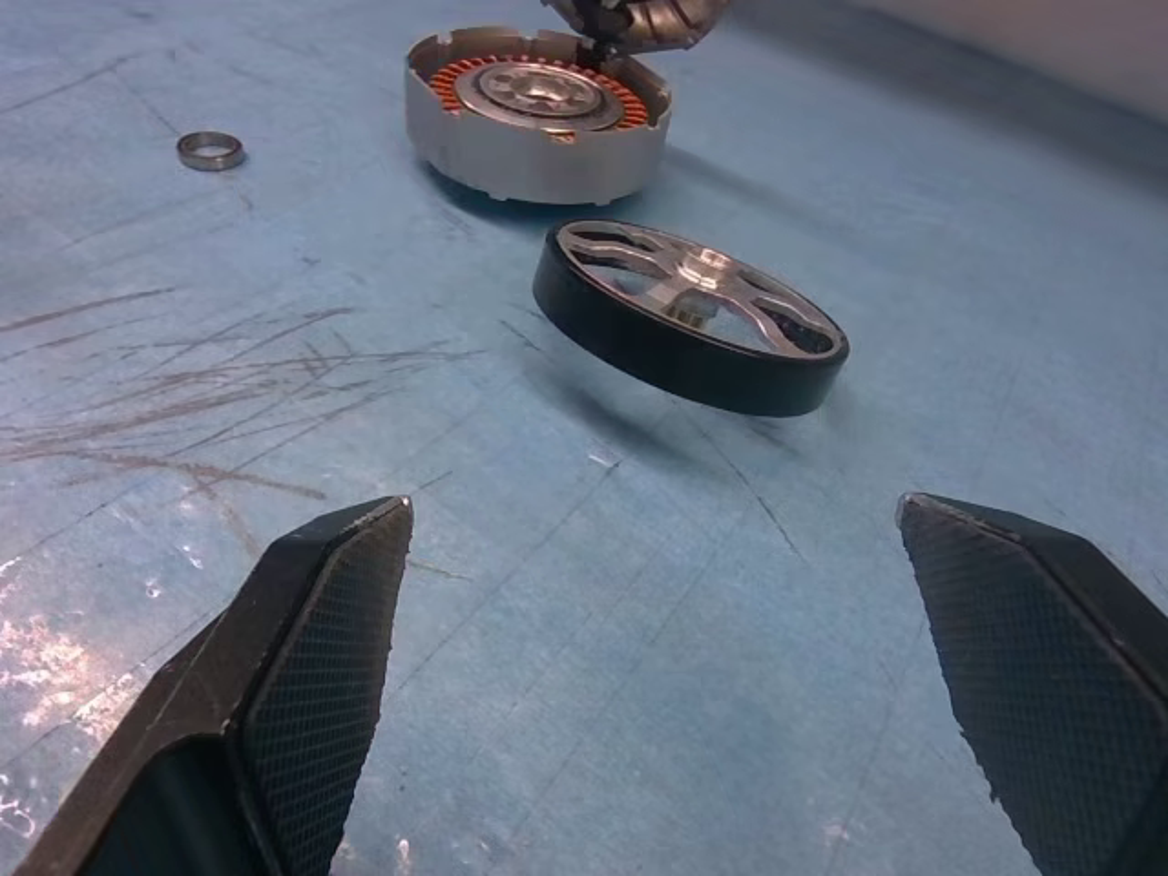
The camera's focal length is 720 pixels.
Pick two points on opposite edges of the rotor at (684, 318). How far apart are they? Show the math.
Real size ~ 7.9 cm
Endpoints: (540, 258), (833, 380)
Apparent size = sqrt((833 - 540)**2 + (380 - 258)**2) = 317 px
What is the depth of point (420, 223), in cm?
23.8
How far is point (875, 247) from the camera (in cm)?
28.5
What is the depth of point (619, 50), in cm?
28.0
